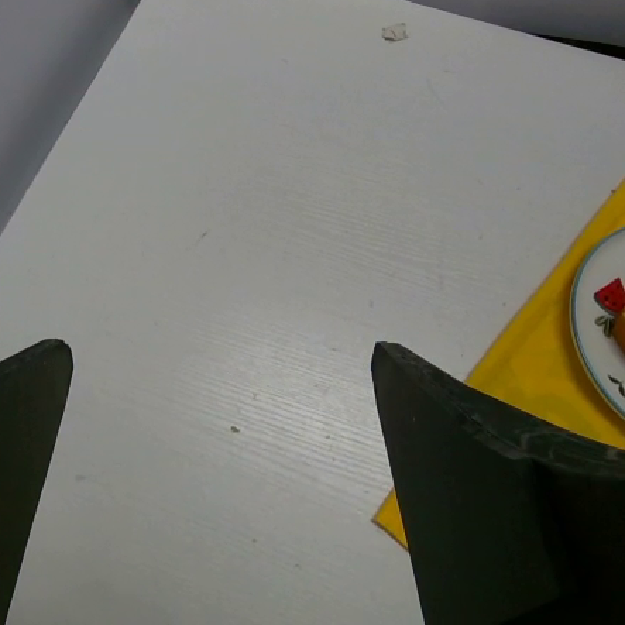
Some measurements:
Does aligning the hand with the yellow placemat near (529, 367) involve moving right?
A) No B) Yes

B)

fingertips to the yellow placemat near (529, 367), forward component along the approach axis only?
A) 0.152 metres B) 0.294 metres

A)

